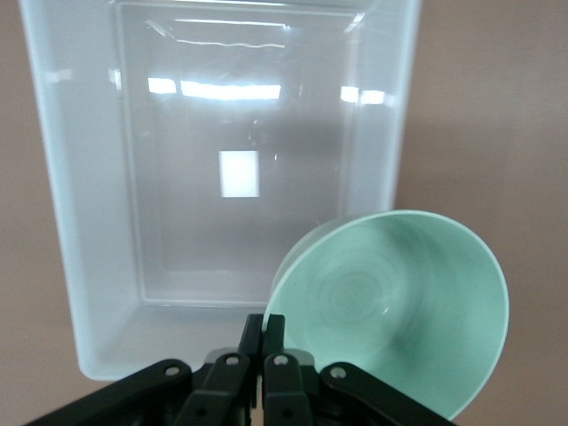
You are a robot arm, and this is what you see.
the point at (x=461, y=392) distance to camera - 16.9 centimetres
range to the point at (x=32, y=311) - 37.2 centimetres
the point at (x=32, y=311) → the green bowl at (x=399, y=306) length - 38.4 centimetres
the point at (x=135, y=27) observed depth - 30.0 centimetres
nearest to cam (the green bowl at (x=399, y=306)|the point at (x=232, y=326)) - the green bowl at (x=399, y=306)
